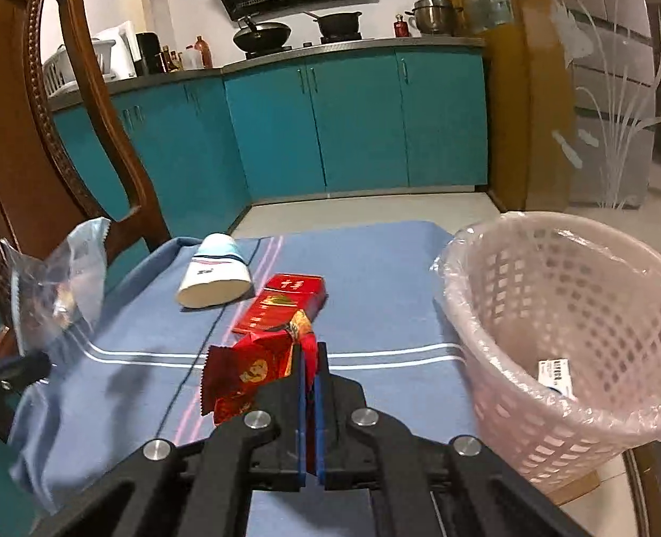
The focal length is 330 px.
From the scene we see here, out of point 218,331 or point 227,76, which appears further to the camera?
point 227,76

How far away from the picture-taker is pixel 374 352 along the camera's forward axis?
0.857 ft

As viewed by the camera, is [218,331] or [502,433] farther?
[218,331]

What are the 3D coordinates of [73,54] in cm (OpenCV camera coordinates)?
(-36.8, -31.8, 28.8)

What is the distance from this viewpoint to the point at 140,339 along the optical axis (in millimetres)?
318

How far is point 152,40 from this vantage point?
1.096 metres

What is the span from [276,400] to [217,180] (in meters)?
1.453

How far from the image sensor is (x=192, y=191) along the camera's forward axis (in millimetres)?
1190

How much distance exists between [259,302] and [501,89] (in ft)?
4.671

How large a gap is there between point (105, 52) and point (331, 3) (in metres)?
1.372

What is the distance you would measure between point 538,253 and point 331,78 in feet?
4.430

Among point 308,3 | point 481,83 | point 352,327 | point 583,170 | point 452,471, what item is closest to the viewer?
point 452,471

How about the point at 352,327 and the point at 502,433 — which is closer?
the point at 502,433

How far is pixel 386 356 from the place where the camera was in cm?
25.5

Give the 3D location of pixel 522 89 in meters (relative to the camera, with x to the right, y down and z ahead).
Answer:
(0.727, -0.660, 0.936)

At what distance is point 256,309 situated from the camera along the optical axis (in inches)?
11.76

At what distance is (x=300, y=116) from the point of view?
1.460 metres

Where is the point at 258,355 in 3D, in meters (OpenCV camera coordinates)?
(-0.029, 0.036, 0.129)

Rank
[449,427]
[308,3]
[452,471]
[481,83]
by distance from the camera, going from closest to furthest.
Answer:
[452,471]
[449,427]
[481,83]
[308,3]

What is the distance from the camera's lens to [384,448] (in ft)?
0.218

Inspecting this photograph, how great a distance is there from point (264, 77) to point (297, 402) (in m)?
1.618

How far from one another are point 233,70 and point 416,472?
1696mm

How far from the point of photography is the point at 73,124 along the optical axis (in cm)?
56.5
